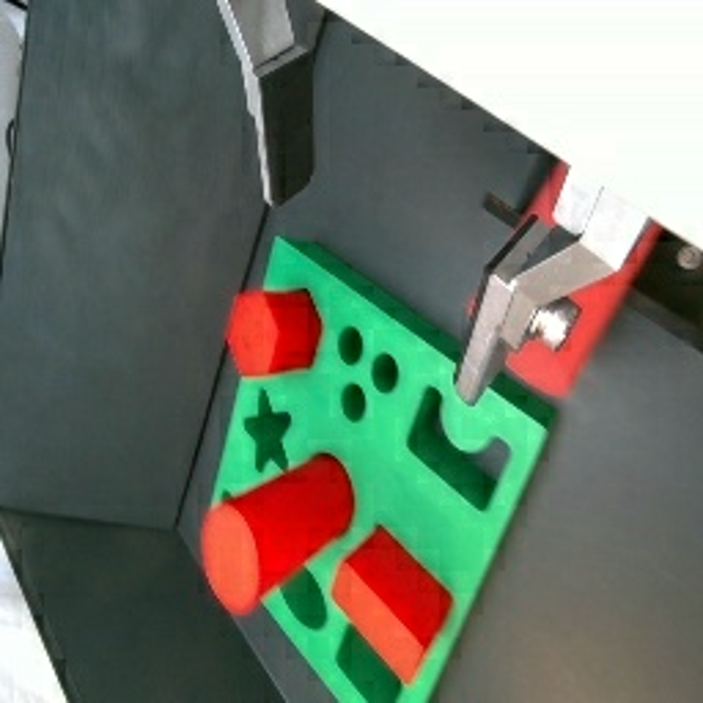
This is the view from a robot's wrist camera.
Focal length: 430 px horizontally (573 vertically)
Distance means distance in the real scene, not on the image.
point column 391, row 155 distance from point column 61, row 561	467 millimeters.
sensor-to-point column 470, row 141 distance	312 millimeters.
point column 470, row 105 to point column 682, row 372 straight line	189 millimeters.
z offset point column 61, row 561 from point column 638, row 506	197 millimeters.
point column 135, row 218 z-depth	394 millimeters.
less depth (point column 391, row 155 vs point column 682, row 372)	Point column 682, row 372.
